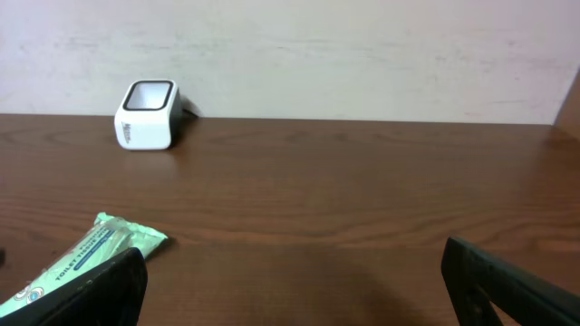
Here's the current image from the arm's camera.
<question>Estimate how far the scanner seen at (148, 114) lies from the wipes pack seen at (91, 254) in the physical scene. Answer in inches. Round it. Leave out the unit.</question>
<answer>10</answer>
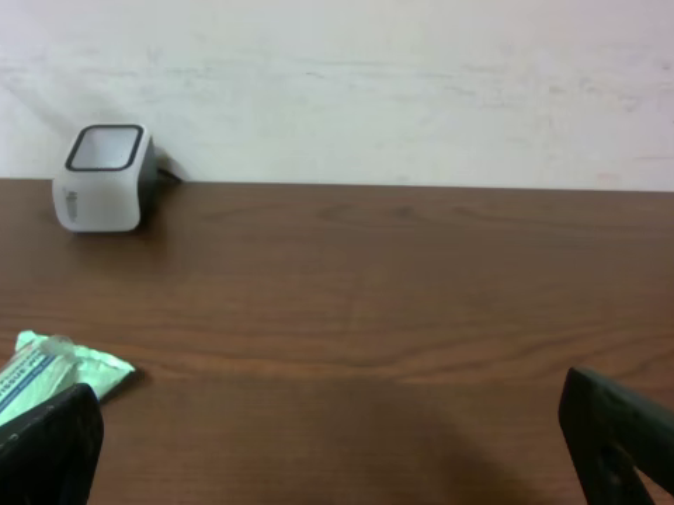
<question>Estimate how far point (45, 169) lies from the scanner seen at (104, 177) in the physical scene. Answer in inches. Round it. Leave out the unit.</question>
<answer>8</answer>
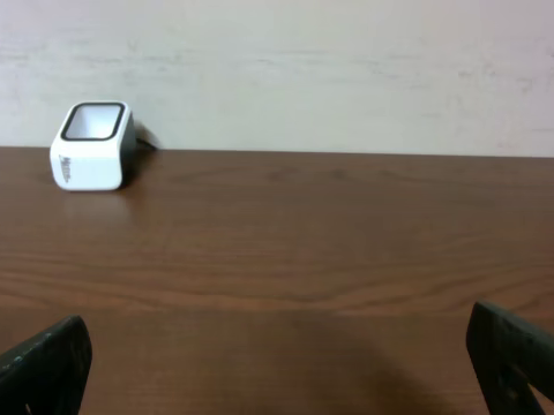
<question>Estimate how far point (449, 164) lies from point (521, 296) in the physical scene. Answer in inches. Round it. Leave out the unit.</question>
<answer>11</answer>
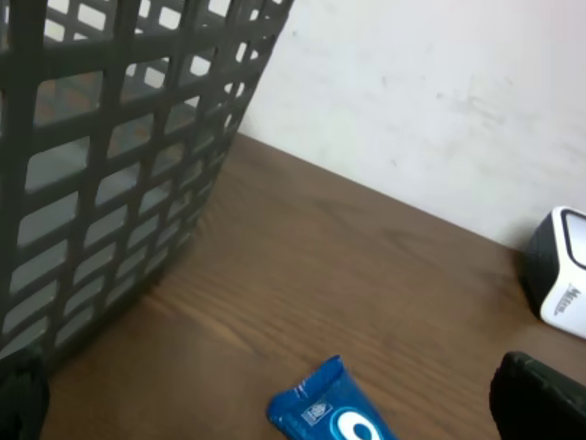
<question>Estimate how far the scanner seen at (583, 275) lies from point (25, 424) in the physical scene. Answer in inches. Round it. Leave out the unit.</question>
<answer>20</answer>
